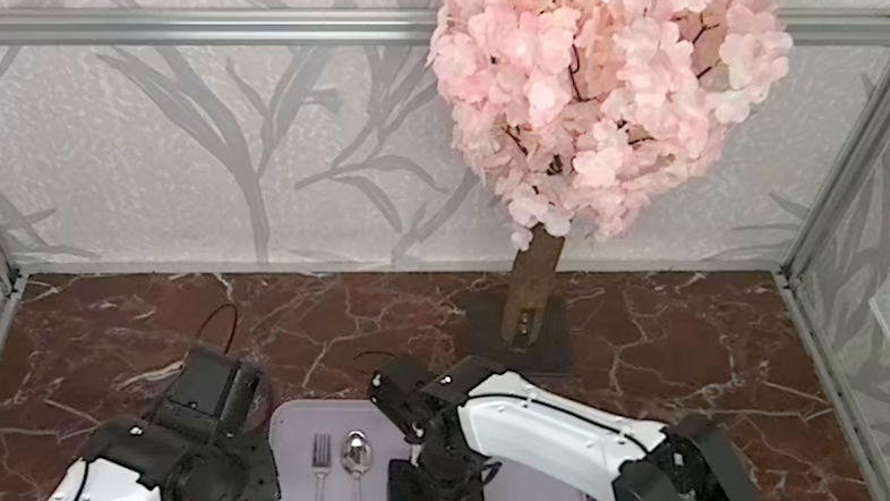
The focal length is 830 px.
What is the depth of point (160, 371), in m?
1.119
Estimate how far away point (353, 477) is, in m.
1.008
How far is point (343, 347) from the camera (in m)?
1.150
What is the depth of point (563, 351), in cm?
113.9
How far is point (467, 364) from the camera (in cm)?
77.8
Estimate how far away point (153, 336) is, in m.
1.158
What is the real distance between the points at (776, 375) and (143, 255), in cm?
91.5
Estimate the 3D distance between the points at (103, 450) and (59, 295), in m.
0.689
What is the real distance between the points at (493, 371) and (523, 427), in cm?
8.6
